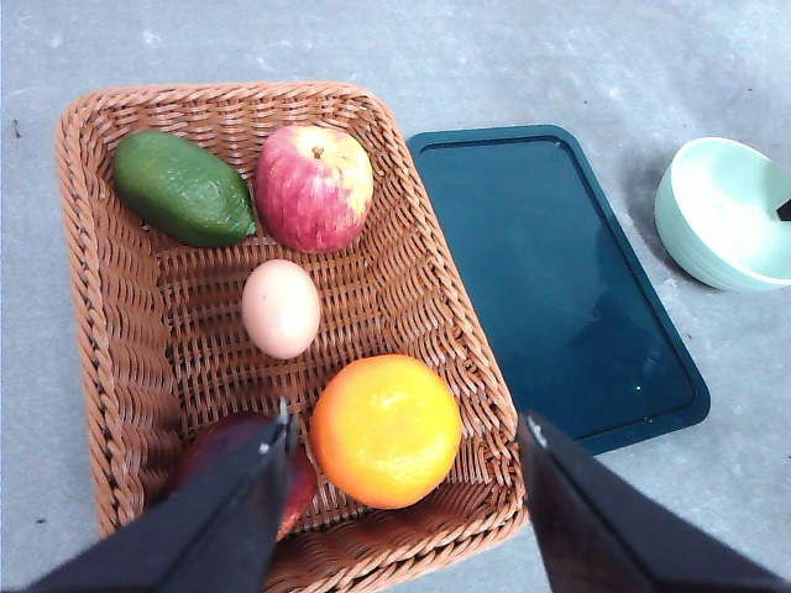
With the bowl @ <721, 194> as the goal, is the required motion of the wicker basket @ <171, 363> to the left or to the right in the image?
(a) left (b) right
(b)
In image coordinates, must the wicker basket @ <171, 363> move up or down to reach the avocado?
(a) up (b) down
(a)
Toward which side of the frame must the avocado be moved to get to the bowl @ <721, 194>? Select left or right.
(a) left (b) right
(b)
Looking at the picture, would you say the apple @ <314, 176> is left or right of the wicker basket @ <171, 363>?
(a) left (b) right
(b)
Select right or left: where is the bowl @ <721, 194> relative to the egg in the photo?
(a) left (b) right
(b)
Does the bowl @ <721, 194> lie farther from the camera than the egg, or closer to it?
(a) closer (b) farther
(b)
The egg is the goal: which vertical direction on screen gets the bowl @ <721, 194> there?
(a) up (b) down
(b)
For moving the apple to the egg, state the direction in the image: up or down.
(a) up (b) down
(b)
